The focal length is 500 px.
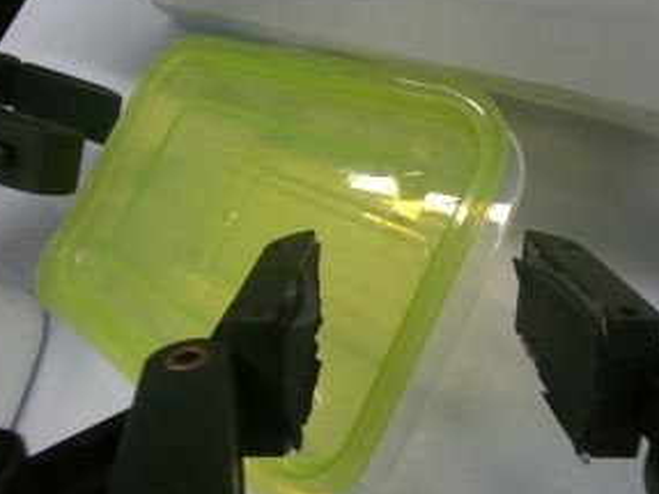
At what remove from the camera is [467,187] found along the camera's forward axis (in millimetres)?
158

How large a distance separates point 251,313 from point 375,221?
10.9 centimetres

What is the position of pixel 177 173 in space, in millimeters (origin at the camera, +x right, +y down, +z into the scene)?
(-71, -35, 244)

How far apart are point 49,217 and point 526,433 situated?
11.04 inches

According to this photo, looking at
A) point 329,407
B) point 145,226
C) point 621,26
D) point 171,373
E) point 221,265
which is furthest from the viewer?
point 145,226

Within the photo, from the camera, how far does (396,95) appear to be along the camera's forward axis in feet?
0.59

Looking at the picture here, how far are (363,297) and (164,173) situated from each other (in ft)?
0.43

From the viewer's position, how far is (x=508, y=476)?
13.5cm

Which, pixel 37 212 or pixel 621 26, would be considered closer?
pixel 621 26

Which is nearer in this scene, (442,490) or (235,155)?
(442,490)

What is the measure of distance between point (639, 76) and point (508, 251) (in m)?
0.06

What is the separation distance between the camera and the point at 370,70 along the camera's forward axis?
0.19m

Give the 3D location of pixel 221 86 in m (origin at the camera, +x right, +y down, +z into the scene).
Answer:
(-0.051, -0.077, 0.245)

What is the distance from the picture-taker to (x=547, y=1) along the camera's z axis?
0.15 meters

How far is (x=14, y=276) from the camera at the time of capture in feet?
0.99

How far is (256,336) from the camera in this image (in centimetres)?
7.5

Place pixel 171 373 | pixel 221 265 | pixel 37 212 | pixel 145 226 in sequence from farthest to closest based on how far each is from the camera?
pixel 37 212 > pixel 145 226 > pixel 221 265 > pixel 171 373

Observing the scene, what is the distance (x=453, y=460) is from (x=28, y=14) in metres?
0.44

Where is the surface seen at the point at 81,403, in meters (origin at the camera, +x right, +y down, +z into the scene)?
(-0.113, 0.071, 0.239)

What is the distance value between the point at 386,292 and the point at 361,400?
0.04m

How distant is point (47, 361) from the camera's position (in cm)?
26.0

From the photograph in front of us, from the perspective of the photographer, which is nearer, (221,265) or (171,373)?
(171,373)

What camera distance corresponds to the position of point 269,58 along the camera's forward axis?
21.8cm
